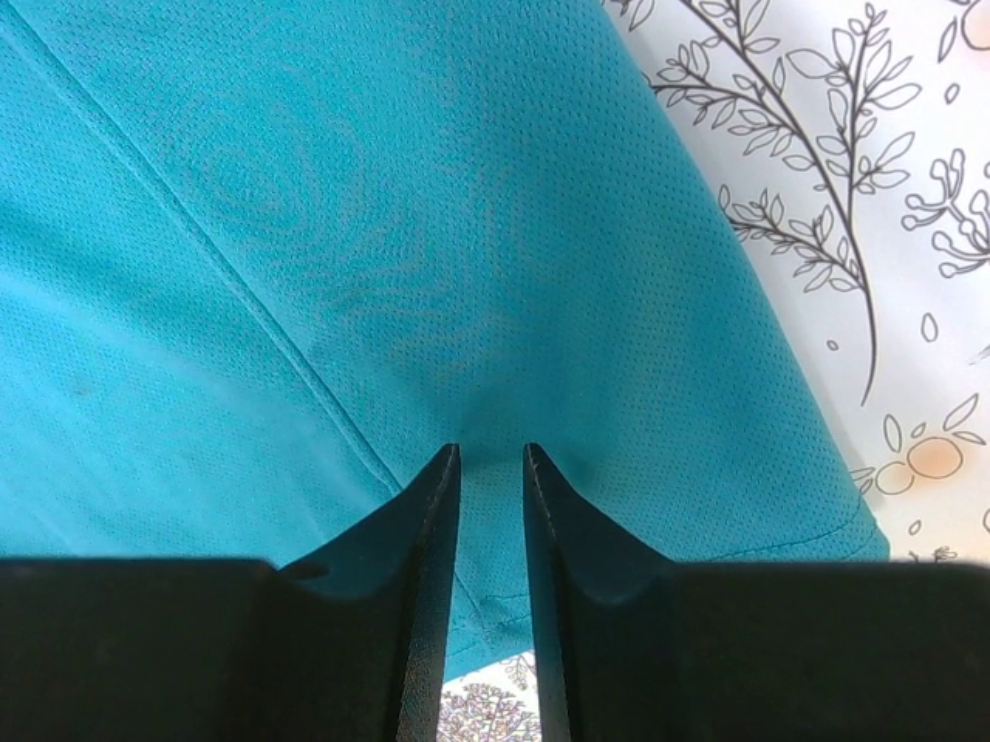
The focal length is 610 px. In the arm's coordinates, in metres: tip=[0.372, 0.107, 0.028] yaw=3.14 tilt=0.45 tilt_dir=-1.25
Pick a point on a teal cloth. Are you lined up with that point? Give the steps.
Teal cloth: at (320, 240)
Where the gripper would land: (495, 437)
Offset right in the image ≈ -0.040 m
Offset up in the image ≈ 0.051 m
Image right, in the arm's axes = (cos(yaw), sin(yaw)) = (cos(3.14), sin(3.14)) = (-1.000, 0.002)
Image up, in the arm's axes = (-sin(yaw), cos(yaw)) = (-0.002, -1.000)
Move = offset right × image right + offset up × image up = -0.040 × (-1.000, 0.002) + 0.051 × (-0.002, -1.000) = (0.040, -0.051) m
New position = tip + move = (0.372, 0.107) + (0.040, -0.051) = (0.412, 0.056) m
Length of the move = √(0.040² + (-0.051)²) = 0.065 m
Lined up (within 0.02 m)? 0.065 ≥ 0.02, so no
